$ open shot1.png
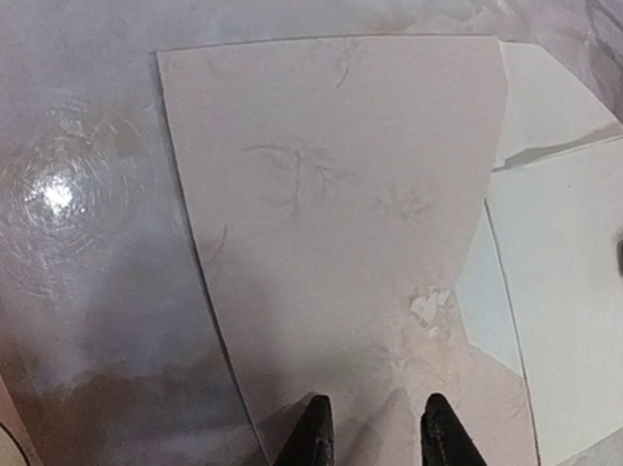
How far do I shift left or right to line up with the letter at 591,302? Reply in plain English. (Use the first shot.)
Something like 2.9 in right.
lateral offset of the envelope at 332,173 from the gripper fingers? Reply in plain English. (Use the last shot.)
0.4 in left to line up with the envelope at 332,173.
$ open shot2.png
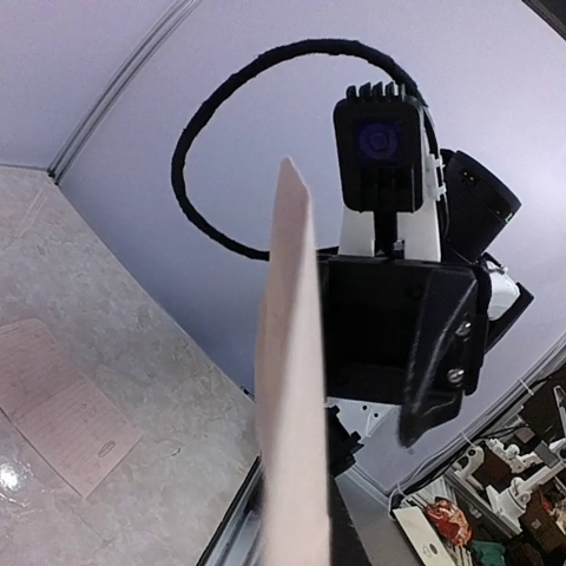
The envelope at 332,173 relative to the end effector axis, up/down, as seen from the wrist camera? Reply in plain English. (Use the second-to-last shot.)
1.6 in up.
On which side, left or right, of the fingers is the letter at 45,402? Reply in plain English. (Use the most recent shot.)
I'm going with left.
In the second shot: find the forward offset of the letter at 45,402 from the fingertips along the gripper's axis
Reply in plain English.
That'd be 8.9 in.
